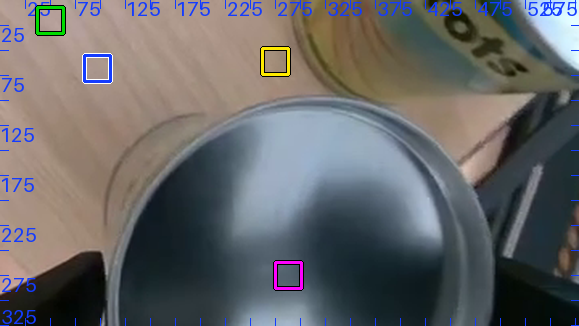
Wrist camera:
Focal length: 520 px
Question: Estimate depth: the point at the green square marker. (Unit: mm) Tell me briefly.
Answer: Estimated at 160 mm.

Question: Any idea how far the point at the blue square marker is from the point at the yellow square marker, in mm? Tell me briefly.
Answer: Around 61 mm.

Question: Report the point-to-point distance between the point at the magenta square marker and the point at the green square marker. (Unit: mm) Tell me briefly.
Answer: Just about 118 mm.

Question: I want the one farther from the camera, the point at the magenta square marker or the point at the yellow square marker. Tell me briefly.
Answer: The point at the yellow square marker is the farther one.

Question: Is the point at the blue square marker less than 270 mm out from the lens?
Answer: Yes

